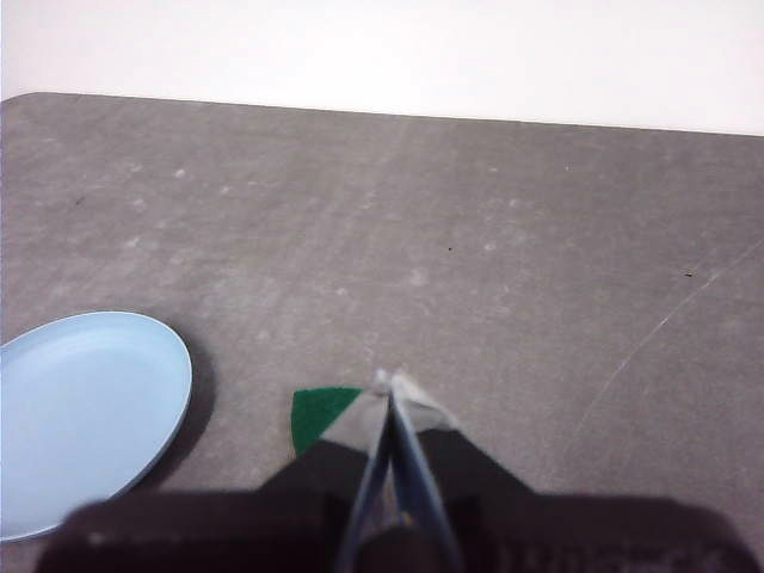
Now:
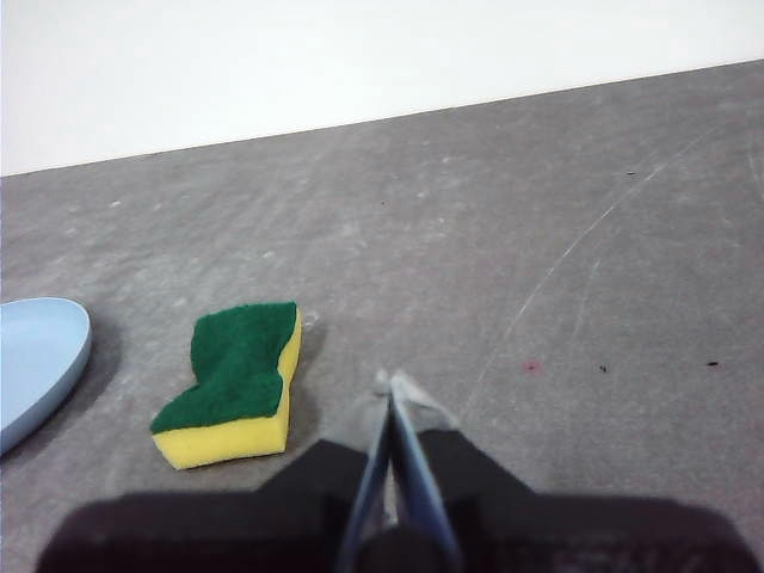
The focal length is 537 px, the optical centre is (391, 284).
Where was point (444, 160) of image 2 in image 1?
[511, 202]
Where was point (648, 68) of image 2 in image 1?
[723, 124]
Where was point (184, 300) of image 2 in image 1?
[266, 332]
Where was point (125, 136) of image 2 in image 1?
[182, 80]
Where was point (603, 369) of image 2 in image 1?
hidden
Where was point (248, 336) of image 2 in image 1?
hidden
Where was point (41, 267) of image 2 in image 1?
[116, 249]
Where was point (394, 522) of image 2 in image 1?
moved
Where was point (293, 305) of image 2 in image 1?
hidden
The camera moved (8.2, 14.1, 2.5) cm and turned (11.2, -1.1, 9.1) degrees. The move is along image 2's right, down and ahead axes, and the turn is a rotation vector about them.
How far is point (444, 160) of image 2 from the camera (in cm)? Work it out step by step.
Same point in image 1: (511, 202)
Lens distortion: small
Without the rotation = (511, 202) rotated by (-11.2, 1.1, -9.1) degrees = (514, 289)
Shift in y = 289 - 160 = 129 px
Pixels from centre = 289 - 284 = 5 px
Depth = (focal length * move down - pixels from centre * move ahead) / shift = (537 * 14.1 - 5 * 2.5) / 129 = (7571.7 - 12.5) / 129 = 7559.2 / 129 = 58.6 cm
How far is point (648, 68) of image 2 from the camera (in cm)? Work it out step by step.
Same point in image 1: (723, 124)
Lens distortion: small
Without the rotation = (723, 124) rotated by (-11.2, 1.1, -9.1) degrees = (701, 183)
Shift in y = 183 - 68 = 115 px
Pixels from centre = 183 - 284 = -101 px
Depth = (focal length * move down - pixels from centre * move ahead) / shift = (537 * 14.1 - (-101) * 2.5) / 115 = (7571.7 - (-252.5)) / 115 = 7824.2 / 115 = 68.0 cm
